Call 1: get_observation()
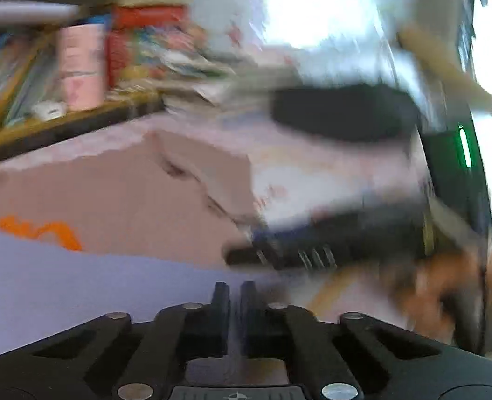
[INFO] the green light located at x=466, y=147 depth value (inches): 6.5
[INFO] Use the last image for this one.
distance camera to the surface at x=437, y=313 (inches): 8.1
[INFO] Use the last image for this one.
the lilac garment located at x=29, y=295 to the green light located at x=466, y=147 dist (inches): 12.5
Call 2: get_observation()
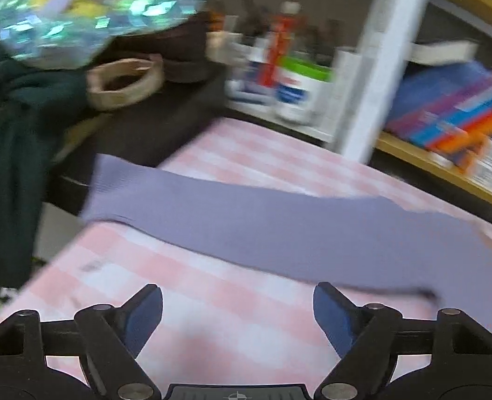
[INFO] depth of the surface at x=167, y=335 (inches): 7.2
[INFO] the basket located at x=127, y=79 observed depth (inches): 14.7
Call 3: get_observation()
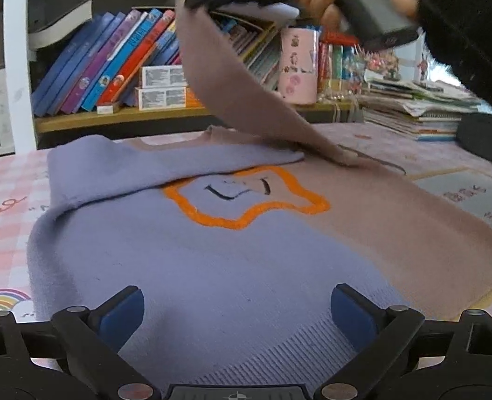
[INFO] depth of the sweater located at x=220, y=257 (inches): 9.3
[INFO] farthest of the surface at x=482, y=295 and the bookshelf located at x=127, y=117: bookshelf located at x=127, y=117
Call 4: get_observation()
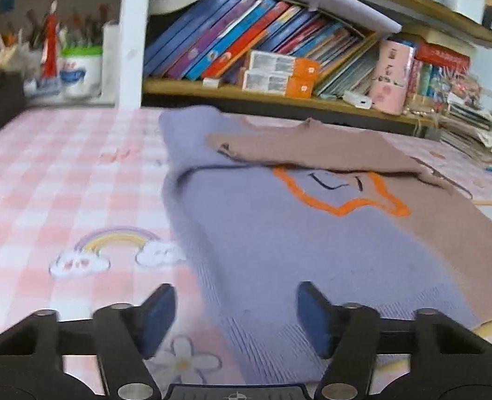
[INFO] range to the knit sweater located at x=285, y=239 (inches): 10.7
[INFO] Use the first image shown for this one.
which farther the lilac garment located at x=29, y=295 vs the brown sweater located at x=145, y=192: brown sweater
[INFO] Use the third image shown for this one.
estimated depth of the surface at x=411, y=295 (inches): 7.7
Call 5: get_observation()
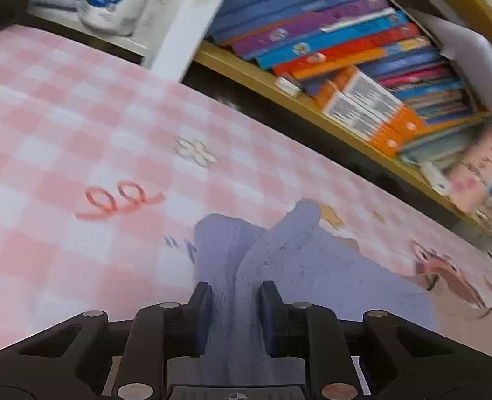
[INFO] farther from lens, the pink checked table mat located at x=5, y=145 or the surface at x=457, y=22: surface at x=457, y=22
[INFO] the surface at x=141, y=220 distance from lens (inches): 7.9
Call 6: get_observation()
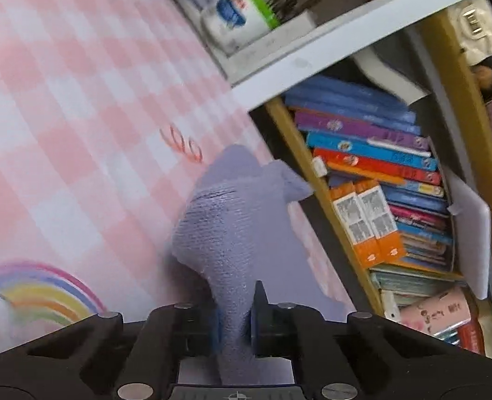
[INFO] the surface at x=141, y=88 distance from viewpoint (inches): 9.2
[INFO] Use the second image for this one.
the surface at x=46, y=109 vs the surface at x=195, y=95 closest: surface at x=46, y=109
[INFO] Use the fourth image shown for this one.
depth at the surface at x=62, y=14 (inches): 26.2
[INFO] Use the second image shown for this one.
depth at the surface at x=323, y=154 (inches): 19.7
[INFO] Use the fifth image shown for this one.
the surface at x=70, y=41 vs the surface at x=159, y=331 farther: surface at x=70, y=41
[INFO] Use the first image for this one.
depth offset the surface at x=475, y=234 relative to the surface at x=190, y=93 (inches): -19.3
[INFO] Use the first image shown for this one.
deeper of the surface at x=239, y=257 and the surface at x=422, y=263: surface at x=239, y=257
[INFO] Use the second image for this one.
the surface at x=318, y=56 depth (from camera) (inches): 25.1
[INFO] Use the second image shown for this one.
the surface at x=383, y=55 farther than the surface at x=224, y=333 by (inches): 9.5
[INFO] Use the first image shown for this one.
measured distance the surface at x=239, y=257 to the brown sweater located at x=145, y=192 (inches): 7.8
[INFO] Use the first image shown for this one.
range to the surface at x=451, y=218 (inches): 6.8
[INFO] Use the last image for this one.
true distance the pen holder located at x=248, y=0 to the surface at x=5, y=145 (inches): 18.3
